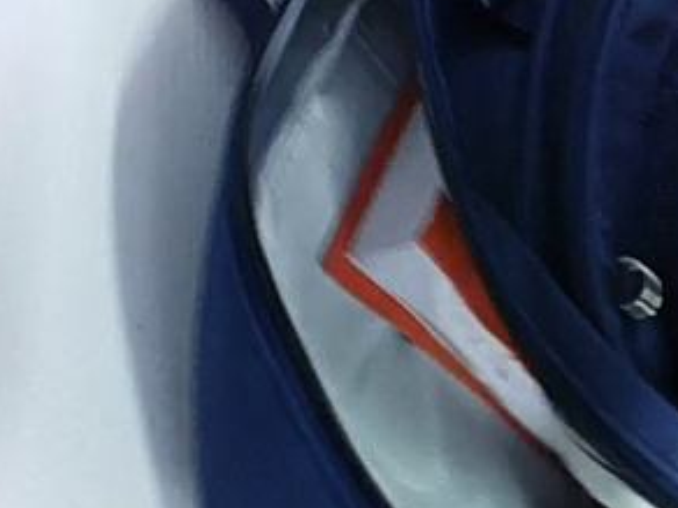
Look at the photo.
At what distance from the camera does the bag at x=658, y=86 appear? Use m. 0.218 m from the camera.
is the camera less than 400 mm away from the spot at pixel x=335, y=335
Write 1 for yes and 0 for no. 1
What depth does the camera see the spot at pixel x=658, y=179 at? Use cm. I'd estimate 20.7 cm.
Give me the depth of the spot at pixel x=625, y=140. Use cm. The camera is 20.9 cm from the spot at pixel x=625, y=140.
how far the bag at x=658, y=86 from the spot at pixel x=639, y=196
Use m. Estimated: 0.038 m.
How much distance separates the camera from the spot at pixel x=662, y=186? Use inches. About 8.1 in from the camera.
